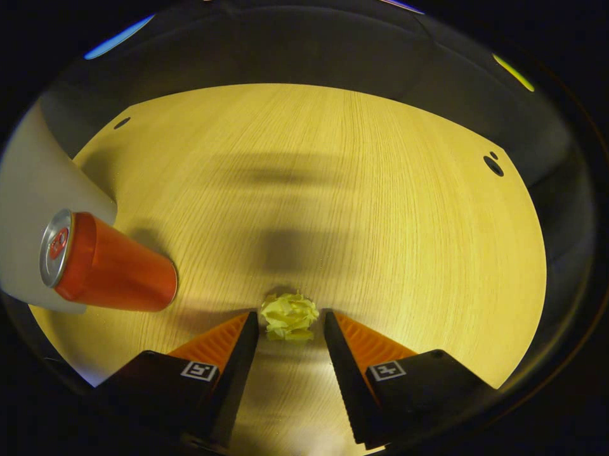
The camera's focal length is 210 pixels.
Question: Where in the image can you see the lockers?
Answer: Not in frame.

Question: Is the point at <358, 247> nearer the camera than the point at <287, 117>, or is it the reverse?
Answer: point at <358, 247>

Question: I need to know if the point at <210, 215> is closer than 39 centimeters to the camera. Yes or no?
Answer: Yes.

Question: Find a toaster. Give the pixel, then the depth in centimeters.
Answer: Not visible.

Question: Work out how far the crumpled paper is from the camera's viewpoint. Measure in centimeters. Just the number.
Answer: 13

